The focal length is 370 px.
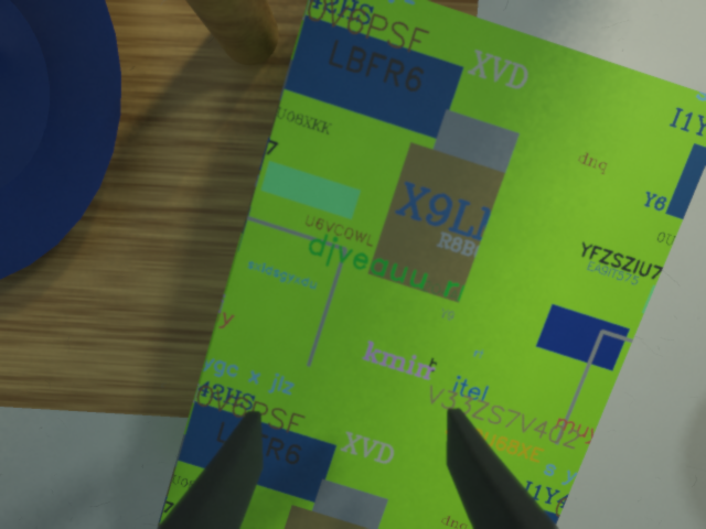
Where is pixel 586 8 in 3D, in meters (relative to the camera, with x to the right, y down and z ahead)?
(0.096, -0.106, 0.151)

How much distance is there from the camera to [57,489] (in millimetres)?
178

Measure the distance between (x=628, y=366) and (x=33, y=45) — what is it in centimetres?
29.3

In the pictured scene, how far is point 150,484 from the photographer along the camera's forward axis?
177mm

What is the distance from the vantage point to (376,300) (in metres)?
0.133

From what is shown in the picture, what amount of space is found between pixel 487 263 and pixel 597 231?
0.040 m

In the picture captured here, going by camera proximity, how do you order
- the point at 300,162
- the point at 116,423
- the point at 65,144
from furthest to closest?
the point at 116,423, the point at 65,144, the point at 300,162

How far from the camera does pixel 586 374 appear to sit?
0.135 metres

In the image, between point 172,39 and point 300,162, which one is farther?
point 172,39

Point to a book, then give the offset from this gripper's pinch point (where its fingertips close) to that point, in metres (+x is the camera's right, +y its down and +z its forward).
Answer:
(438,263), offset (0.030, -0.051, 0.024)

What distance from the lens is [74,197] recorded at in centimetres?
14.9

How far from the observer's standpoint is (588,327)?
0.133m

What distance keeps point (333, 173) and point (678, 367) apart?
17.8 cm

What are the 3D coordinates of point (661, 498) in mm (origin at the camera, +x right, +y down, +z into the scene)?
(146, 111, 173)

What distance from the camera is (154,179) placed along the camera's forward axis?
0.530ft

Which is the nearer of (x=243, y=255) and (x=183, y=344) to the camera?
(x=243, y=255)

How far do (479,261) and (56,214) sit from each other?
6.63 inches

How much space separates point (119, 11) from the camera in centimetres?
15.4
